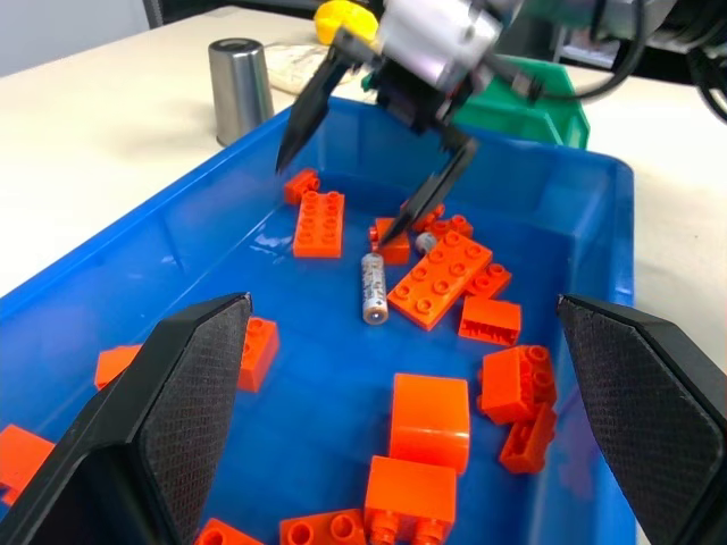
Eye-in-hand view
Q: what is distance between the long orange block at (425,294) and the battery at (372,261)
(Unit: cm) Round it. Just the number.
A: 4
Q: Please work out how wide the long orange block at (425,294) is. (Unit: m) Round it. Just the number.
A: 0.03
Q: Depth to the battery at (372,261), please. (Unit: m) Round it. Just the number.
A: 0.27
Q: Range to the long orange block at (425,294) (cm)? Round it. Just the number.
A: 25
